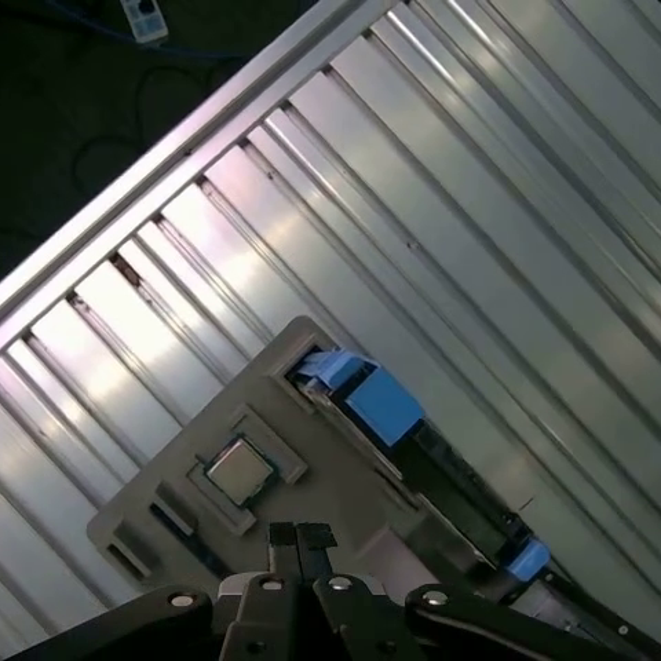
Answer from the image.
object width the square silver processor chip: 3.5 cm.
